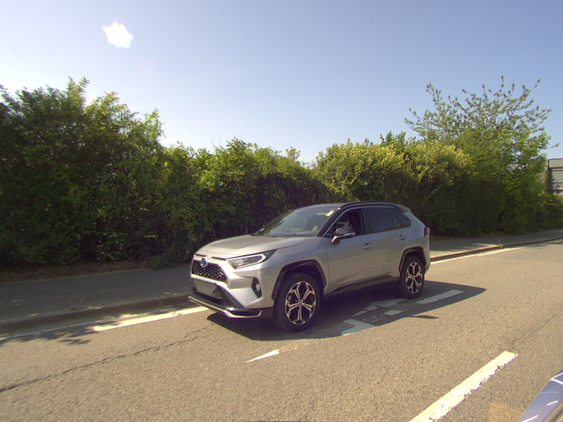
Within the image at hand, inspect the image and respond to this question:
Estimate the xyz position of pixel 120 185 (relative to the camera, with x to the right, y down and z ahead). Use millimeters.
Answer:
(-3646, -551, 7930)

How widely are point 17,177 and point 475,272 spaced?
12061 mm

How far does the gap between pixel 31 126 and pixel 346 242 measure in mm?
6670

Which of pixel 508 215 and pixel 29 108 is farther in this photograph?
pixel 508 215

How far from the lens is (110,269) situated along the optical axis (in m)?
7.79

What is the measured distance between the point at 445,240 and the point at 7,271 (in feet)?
53.7

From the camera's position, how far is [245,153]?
385 inches

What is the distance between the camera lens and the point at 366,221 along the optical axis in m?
5.97

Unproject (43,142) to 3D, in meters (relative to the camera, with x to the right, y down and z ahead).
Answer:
(-4.78, -1.32, 6.99)

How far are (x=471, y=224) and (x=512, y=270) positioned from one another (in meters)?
10.8

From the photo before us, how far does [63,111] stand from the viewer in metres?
7.05

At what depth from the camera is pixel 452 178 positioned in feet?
53.8

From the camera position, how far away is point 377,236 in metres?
5.56

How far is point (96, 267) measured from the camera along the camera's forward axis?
25.6ft

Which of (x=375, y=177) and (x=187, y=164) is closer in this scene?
(x=187, y=164)

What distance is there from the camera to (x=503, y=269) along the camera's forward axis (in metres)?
9.46

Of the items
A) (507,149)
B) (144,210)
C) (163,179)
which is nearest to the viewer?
(144,210)

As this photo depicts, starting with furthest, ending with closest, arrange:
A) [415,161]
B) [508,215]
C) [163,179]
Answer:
[508,215]
[415,161]
[163,179]

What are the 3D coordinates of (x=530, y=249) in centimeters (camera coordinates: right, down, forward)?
(1040, 154, 1458)

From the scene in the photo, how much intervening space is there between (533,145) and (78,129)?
24387mm

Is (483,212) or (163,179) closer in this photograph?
(163,179)

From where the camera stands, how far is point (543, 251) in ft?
44.9

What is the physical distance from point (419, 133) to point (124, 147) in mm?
25005
